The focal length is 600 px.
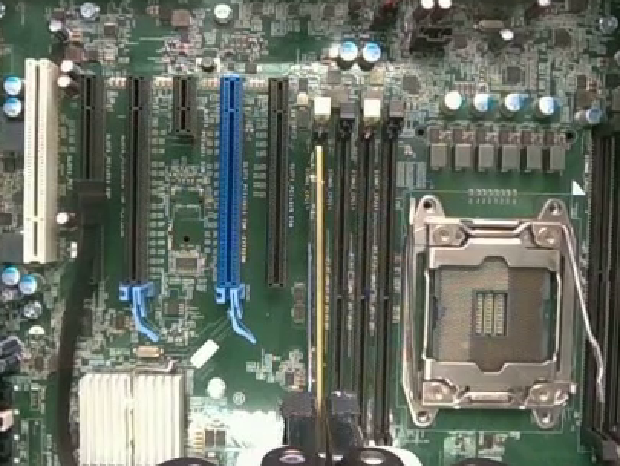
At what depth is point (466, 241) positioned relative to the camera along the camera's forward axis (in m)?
0.267

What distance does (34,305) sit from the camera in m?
0.262

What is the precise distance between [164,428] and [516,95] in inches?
8.32

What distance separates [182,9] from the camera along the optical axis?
10.28 inches

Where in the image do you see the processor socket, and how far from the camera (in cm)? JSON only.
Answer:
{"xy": [487, 308], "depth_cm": 26.9}

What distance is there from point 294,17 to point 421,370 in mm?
165

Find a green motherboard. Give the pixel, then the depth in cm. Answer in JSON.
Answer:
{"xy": [259, 319], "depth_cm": 26.8}

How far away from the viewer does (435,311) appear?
268 mm

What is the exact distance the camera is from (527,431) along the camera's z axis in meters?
0.275

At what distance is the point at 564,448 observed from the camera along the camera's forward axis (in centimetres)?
27.6

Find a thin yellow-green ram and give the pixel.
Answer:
[319, 302]

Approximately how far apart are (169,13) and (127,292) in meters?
0.123

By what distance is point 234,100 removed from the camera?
259mm

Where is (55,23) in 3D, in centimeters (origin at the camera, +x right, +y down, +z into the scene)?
(-10.8, -8.9, 25.1)

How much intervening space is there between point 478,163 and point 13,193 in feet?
0.673

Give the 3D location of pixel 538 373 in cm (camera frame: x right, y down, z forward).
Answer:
(10.1, 6.2, 26.9)

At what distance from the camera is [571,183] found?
272mm
